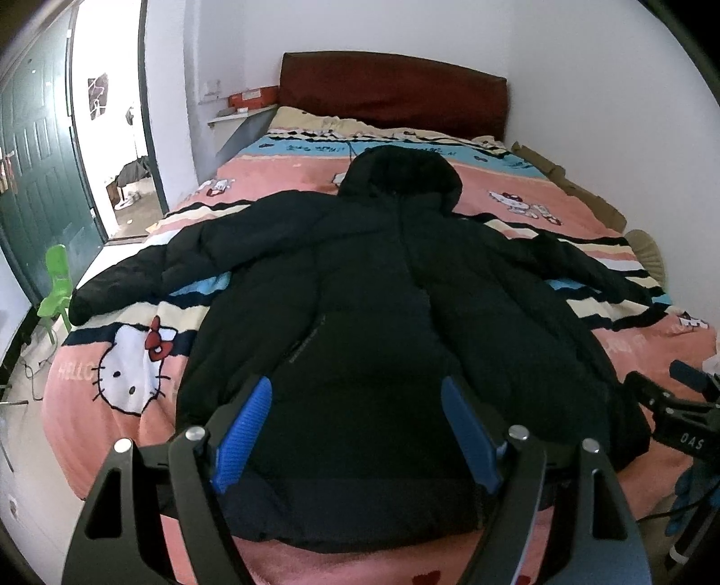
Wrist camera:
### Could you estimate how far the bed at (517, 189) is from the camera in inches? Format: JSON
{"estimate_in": 36.0}

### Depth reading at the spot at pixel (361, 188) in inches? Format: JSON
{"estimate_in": 21.8}

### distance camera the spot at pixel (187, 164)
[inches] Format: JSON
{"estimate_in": 42.3}

